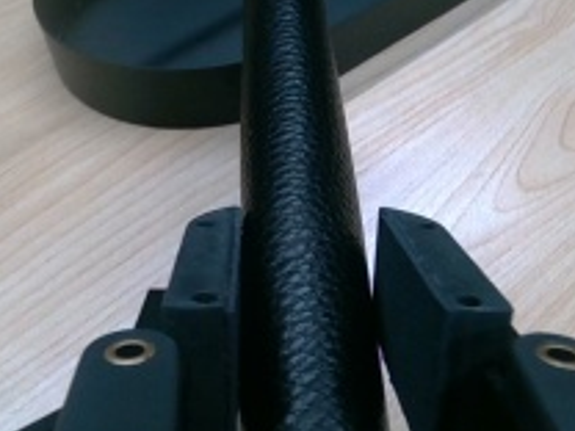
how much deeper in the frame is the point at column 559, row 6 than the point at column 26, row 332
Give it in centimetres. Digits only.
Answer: 11.4
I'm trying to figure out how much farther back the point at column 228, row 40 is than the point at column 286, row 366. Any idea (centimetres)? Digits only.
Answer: 20.6
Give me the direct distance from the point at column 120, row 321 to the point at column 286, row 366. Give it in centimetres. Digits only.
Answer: 11.9
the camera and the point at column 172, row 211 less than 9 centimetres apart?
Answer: No
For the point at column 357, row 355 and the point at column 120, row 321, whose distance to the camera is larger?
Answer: point at column 120, row 321
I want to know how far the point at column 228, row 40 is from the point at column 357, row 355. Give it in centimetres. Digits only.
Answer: 23.2
